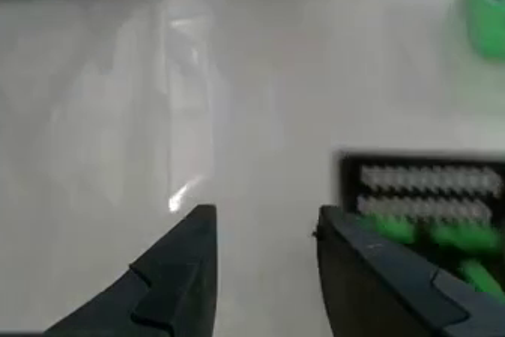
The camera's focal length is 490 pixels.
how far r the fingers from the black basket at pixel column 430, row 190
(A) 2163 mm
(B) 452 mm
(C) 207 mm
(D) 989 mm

C

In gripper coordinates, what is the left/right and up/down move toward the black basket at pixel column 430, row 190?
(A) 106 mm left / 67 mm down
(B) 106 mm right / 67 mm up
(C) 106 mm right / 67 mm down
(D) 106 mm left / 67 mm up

C

